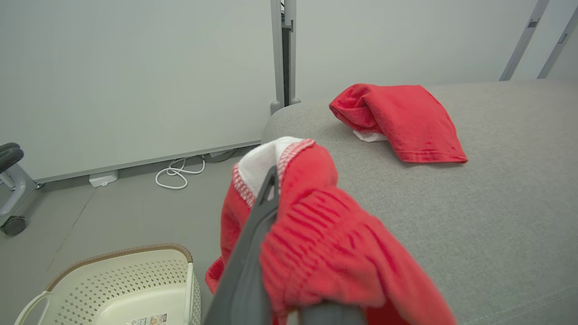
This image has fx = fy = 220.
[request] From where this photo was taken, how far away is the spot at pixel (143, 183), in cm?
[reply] 83.1
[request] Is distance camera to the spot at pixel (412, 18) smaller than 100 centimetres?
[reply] Yes
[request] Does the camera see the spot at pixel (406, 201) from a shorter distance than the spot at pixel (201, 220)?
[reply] Yes
